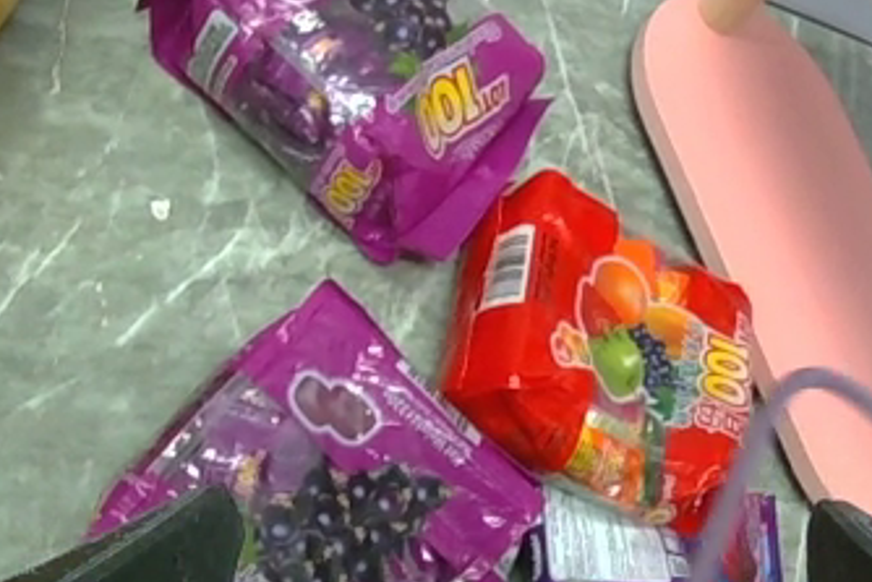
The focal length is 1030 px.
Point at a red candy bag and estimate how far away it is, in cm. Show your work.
Location: (599, 361)
Edge pixels: (462, 266), (736, 443)
Apparent size = sqrt((736 - 462)^2 + (443 - 266)^2) = 326 px
True size: about 15.4 cm
Distance from the camera = focal length * true size / apparent size = 1030 * 15.4 / 326 = 48.7 cm
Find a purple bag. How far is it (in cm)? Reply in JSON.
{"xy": [314, 22], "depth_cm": 44.2}
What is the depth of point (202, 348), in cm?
43.7
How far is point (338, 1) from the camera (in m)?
0.452
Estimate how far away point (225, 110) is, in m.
0.484
